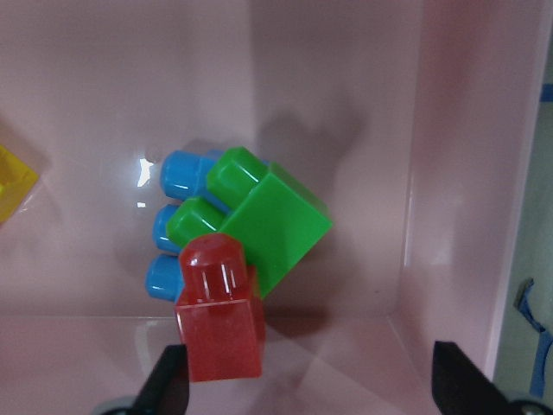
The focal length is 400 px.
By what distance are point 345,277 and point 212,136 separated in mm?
132

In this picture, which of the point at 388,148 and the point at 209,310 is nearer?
the point at 209,310

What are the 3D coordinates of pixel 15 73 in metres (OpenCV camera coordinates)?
(-0.161, -0.082, 0.244)

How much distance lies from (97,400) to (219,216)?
0.391ft

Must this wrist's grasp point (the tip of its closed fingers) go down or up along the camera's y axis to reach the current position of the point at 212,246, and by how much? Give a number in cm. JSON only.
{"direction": "up", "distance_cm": 4.0}

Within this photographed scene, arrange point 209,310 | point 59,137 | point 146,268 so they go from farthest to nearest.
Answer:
point 146,268, point 59,137, point 209,310

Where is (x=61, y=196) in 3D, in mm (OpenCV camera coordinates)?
(-143, -7, 265)

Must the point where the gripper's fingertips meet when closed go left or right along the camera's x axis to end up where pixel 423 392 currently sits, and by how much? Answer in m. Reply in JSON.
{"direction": "right", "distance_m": 0.063}

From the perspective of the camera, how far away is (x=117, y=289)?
283 mm

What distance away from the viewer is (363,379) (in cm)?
21.7

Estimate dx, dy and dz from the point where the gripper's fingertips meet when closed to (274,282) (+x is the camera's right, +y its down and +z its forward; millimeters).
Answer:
(-14, -18, 54)

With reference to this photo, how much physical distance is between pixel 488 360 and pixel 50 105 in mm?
277

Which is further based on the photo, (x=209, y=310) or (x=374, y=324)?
(x=374, y=324)

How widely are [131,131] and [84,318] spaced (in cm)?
14.1

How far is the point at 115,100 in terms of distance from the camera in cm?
24.9

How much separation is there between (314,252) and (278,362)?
7.7 cm

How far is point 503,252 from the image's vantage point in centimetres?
16.9

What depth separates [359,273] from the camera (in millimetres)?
280

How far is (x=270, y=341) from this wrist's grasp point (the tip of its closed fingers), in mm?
98

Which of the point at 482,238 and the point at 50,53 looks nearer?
the point at 482,238

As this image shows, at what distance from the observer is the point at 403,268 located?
0.274m

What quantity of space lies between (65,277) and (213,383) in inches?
5.40

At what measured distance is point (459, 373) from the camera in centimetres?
12.4

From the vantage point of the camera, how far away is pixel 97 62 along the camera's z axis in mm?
243

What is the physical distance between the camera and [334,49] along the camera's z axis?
241 millimetres

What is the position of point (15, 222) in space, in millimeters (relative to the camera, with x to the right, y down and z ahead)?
(-177, 10, 270)

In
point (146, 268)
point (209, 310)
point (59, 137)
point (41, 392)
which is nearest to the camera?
point (209, 310)
